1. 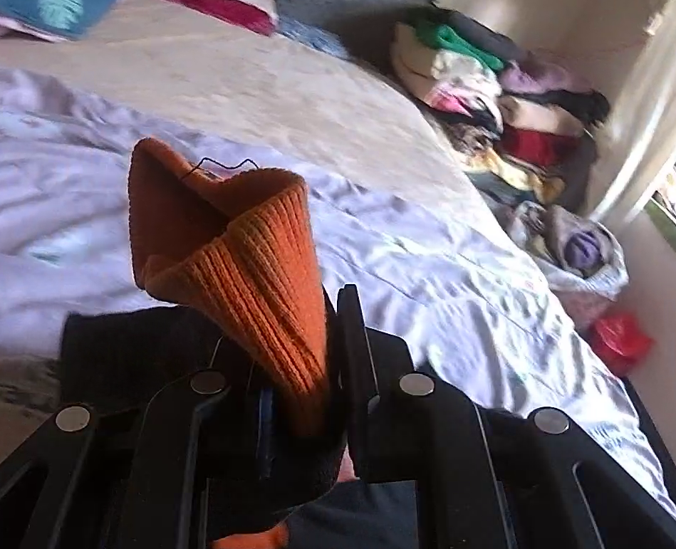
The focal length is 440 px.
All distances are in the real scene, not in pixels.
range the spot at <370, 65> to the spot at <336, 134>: 999 mm
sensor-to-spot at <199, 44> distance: 997 mm
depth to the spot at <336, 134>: 948 mm
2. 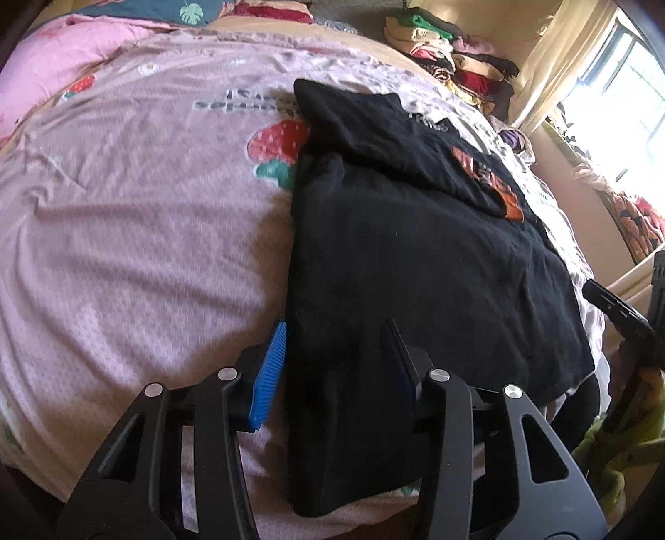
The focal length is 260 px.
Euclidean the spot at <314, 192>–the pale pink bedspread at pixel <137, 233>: 114 mm
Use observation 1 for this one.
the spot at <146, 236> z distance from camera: 92 mm
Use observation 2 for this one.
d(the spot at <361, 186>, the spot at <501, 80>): 2160 mm
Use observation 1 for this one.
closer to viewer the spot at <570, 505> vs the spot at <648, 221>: the spot at <570, 505>
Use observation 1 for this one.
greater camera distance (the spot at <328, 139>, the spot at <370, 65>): the spot at <370, 65>
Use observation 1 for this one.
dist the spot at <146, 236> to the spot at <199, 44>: 1127 mm
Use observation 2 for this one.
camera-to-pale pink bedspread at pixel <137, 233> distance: 118 mm
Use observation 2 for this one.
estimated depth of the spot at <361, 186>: 195 mm
